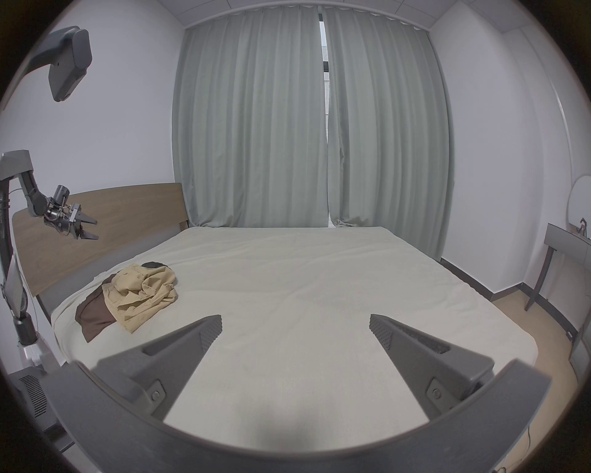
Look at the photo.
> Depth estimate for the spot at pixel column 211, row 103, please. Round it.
about 1.12m
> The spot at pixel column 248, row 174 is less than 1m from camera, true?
no
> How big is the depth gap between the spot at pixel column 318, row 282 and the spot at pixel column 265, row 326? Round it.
about 0.20m
